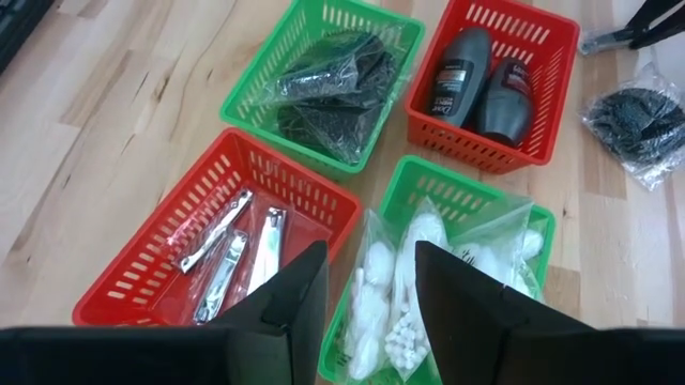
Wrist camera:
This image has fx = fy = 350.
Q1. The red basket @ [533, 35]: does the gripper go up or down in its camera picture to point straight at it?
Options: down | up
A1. up

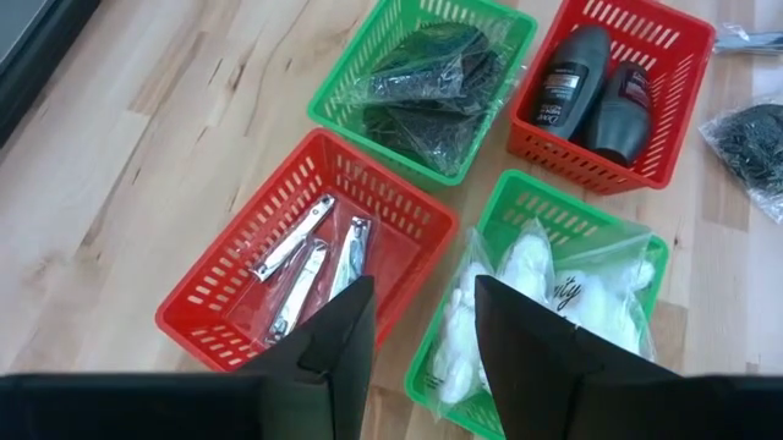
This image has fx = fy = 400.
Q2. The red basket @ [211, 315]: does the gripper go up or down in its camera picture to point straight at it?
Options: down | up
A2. down

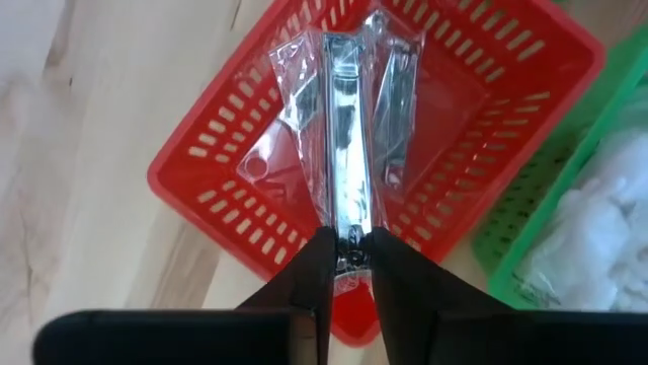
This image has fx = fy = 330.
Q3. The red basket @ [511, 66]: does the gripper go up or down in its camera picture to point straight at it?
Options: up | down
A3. up

